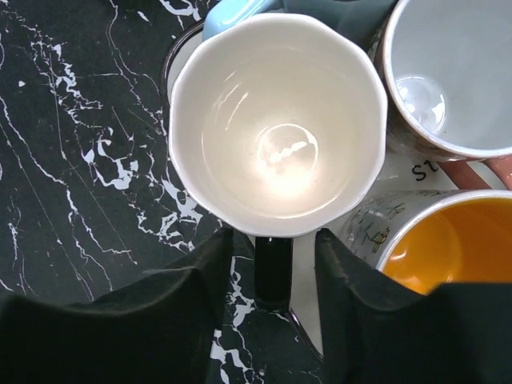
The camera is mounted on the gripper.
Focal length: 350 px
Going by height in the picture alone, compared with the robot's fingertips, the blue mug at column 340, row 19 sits higher.
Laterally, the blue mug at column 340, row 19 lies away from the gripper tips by 2.9 cm right.
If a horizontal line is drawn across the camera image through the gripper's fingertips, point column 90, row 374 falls below it.
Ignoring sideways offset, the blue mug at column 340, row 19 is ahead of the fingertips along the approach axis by 6.2 cm.
